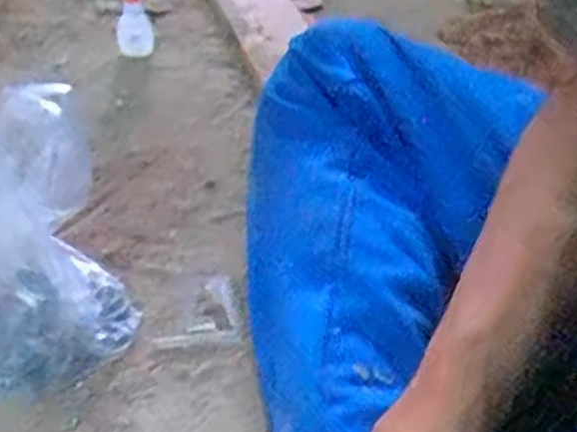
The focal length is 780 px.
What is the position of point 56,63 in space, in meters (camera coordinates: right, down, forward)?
(-0.235, -0.155, 0.781)

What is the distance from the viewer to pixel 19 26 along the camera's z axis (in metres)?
0.83

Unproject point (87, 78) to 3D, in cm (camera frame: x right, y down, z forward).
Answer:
(-20.0, -13.7, 76.7)

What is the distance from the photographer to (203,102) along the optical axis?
760mm

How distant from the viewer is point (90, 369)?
0.55m

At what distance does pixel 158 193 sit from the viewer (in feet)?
2.22

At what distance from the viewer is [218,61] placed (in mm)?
805

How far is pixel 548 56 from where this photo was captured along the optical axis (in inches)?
28.49

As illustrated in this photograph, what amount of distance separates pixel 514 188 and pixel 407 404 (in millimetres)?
126

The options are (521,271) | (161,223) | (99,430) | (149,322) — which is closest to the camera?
(521,271)

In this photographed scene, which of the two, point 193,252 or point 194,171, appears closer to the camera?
point 193,252

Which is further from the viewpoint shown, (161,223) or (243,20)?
(243,20)

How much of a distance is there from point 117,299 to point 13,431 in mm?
123

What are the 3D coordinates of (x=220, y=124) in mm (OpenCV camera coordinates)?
(-66, -88, 750)

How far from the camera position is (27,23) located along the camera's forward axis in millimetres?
837

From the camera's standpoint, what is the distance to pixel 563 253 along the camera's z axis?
0.36 m

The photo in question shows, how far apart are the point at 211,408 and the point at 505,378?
0.26m

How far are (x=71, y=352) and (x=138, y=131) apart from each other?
24.5cm

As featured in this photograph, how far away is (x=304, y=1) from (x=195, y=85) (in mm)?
187

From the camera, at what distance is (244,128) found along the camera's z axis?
2.404 ft

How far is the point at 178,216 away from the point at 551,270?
366 millimetres

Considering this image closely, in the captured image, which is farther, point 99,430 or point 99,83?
point 99,83

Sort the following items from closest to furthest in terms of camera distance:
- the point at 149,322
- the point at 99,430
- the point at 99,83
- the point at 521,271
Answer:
the point at 521,271, the point at 99,430, the point at 149,322, the point at 99,83
